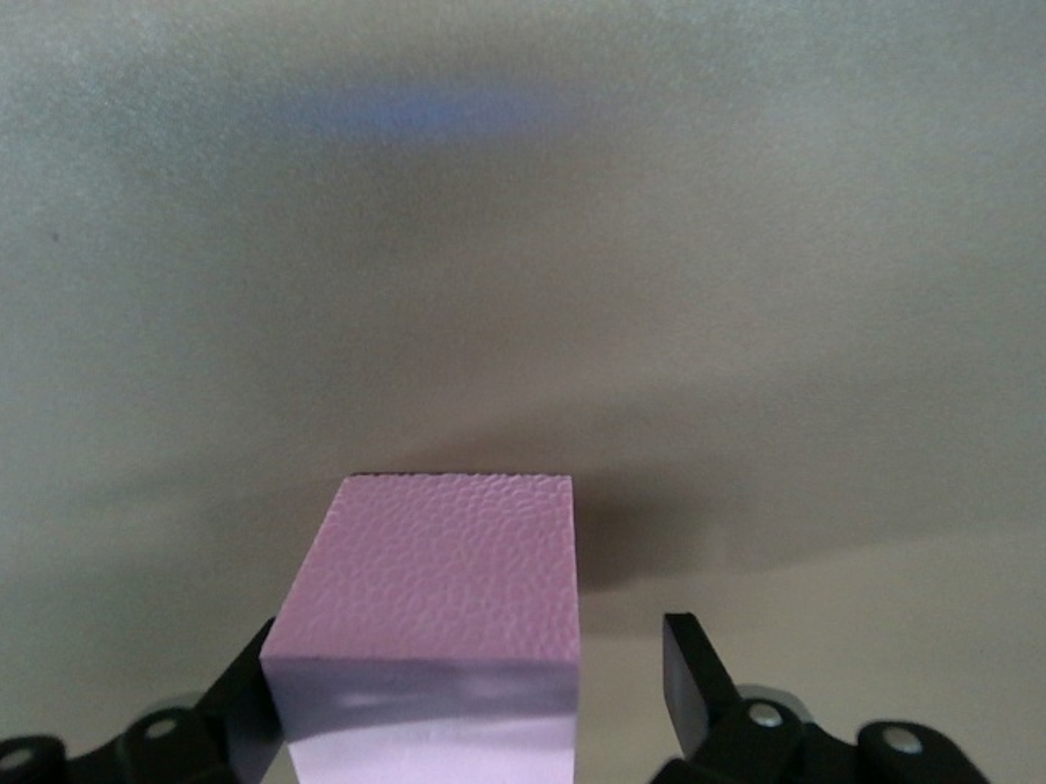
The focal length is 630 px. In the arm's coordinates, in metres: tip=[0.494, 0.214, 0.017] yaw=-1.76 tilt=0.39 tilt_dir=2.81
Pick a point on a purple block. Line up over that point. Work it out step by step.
Purple block: pixel (422, 652)
Spot straight below the gripper: (485, 624)
Error right in the picture ≈ -0.007 m
Error up in the picture ≈ 0.032 m (as if seen from straight overhead; perspective puts the point's pixel below the landing spot)
Picture right, in the arm's axes = (cos(yaw), sin(yaw)) = (cos(-1.76), sin(-1.76)) = (-0.188, -0.982)
Picture up, in the arm's axes = (-sin(yaw), cos(yaw)) = (0.982, -0.188)
Move = error right * picture right + error up * picture up = -0.007 * (-0.188, -0.982) + 0.032 * (0.982, -0.188) = (0.033, 0.001) m
New position = tip + move = (0.494, 0.214) + (0.033, 0.001) = (0.527, 0.215) m
Length of the move = sqrt(0.033^2 + 0.001^2) = 0.033 m
Lined up before moving (within 0.02 m)? 0.033 >= 0.02, so no
